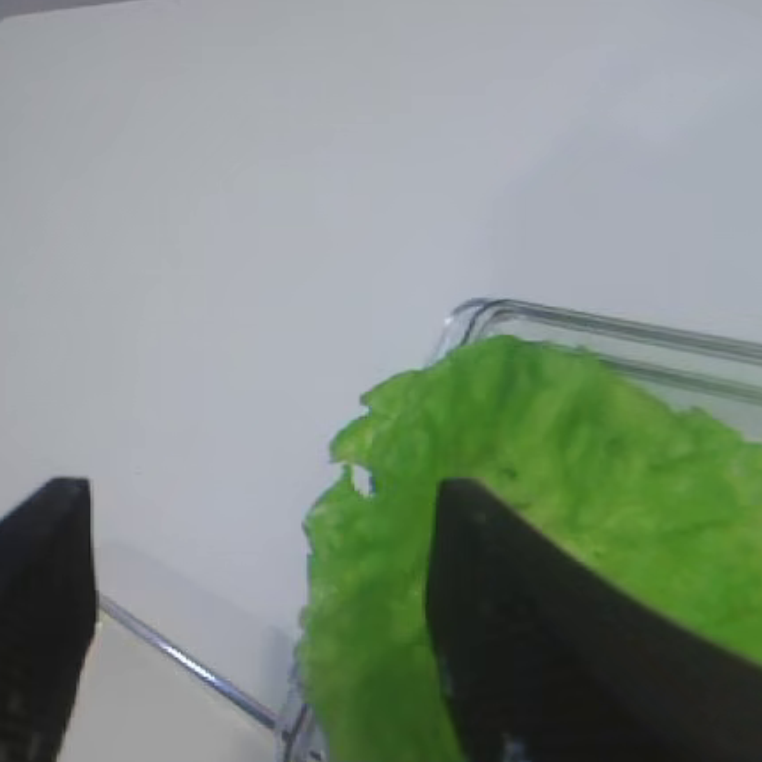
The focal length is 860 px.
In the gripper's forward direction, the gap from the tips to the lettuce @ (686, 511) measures 7.9 centimeters.
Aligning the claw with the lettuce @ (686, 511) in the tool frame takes 10.4 centimeters to the right and 4.3 centimeters down.
